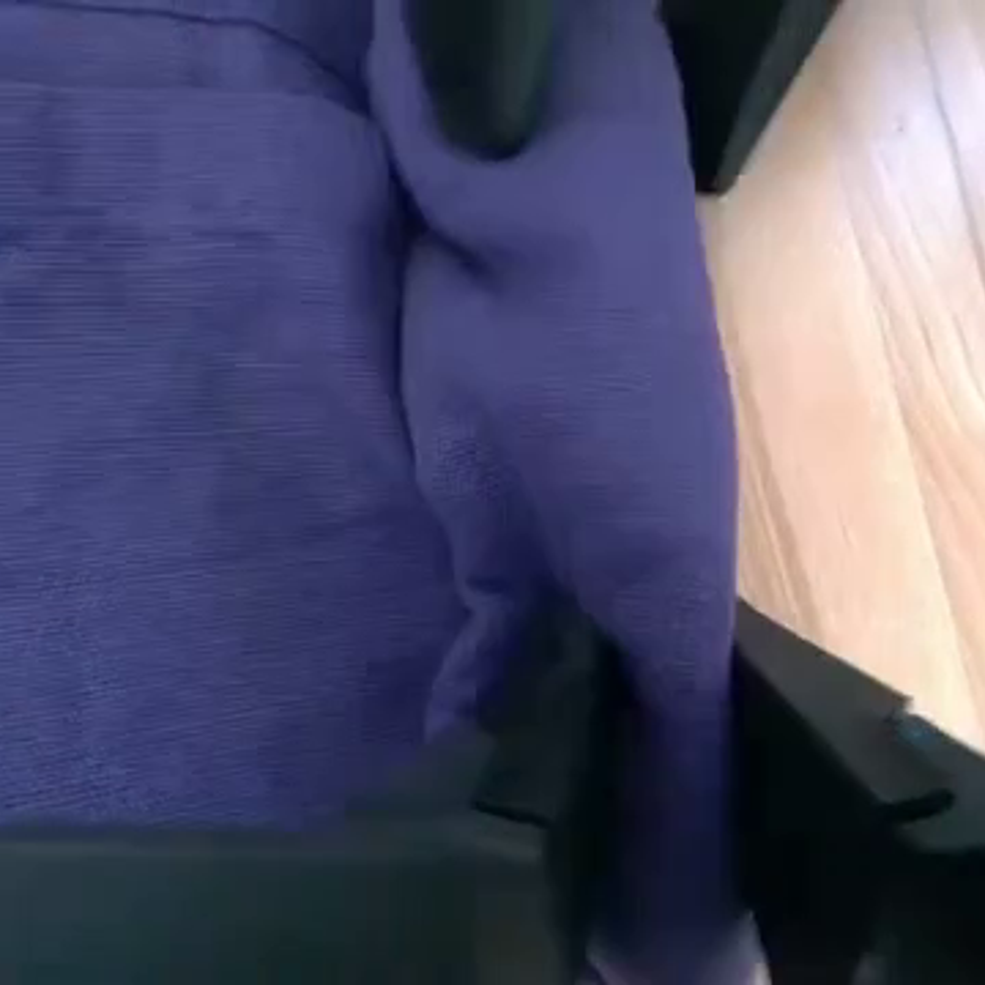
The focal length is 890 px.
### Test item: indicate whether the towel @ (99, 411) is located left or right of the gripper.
left

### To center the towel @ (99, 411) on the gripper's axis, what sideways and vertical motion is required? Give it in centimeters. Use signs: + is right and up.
-6.6, 3.0

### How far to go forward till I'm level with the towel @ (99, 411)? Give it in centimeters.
0.5

